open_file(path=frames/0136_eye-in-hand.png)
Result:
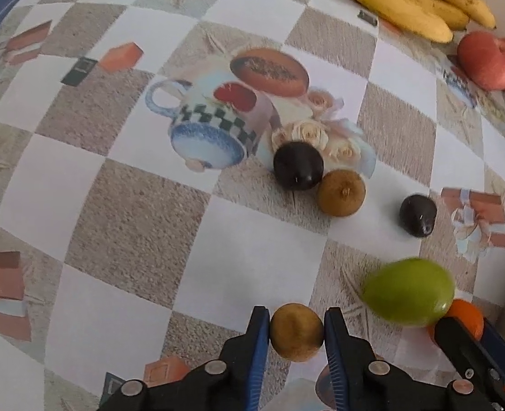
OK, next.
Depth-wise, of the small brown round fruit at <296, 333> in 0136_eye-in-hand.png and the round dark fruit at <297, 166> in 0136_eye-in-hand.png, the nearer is the small brown round fruit.
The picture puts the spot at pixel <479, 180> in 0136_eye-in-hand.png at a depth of eighteen centimetres.
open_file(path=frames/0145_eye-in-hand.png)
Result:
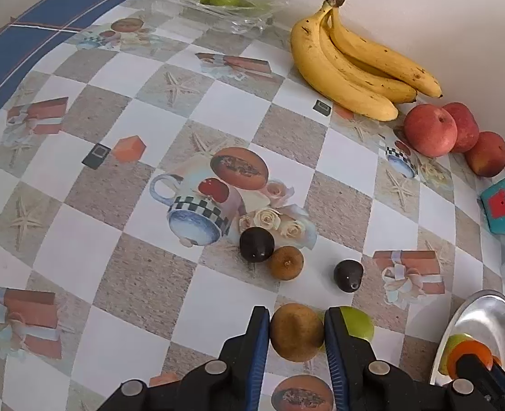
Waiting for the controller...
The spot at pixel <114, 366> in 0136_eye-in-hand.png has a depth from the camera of eleven centimetres.
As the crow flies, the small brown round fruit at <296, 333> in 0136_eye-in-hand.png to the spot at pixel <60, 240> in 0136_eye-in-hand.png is thirteen centimetres.
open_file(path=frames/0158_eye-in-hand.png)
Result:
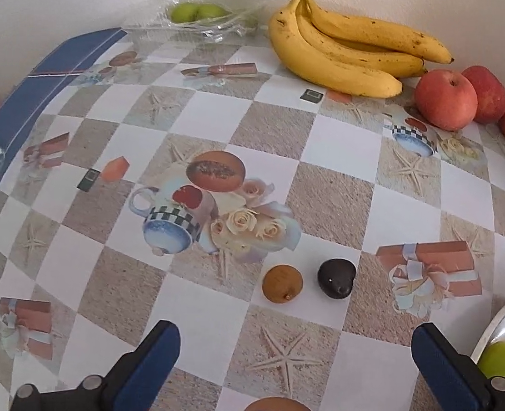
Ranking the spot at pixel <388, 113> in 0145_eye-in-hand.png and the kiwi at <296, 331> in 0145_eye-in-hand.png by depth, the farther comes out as the spot at pixel <388, 113> in 0145_eye-in-hand.png.
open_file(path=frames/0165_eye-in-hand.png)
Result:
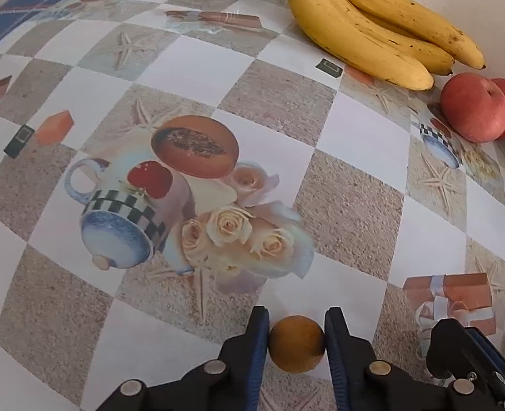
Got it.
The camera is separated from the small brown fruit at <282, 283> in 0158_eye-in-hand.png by seventeen centimetres.
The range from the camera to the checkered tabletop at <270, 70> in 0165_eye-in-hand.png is nineteen centimetres.
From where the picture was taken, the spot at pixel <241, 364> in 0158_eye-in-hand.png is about sixteen centimetres away.
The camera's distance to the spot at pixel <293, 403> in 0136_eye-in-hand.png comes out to twelve centimetres.
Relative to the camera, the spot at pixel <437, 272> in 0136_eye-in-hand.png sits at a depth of twelve centimetres.
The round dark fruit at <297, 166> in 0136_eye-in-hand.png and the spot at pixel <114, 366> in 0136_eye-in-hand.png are fourteen centimetres apart.
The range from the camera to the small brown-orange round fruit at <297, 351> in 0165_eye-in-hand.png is ten centimetres.
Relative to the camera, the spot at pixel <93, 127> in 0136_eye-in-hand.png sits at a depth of fourteen centimetres.
